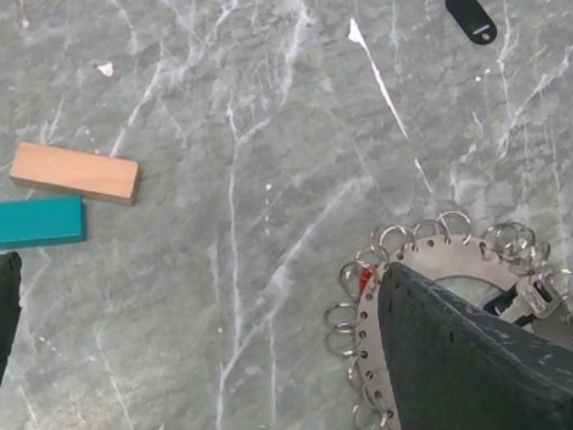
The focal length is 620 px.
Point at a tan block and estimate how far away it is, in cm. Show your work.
Position in the image: (75, 171)
Opposite edges: (14, 161), (138, 183)
Size in the image = √((138 - 14)² + (183 - 161)²) = 126 px
True size ≈ 7.7 cm
Depth = focal length × true size / size in the image = 620 × 7.7 / 126 = 37.9 cm
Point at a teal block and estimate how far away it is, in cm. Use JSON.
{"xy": [17, 223], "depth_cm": 36.5}
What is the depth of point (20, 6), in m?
0.435
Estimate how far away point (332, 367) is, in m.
0.356
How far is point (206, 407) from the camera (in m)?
0.345
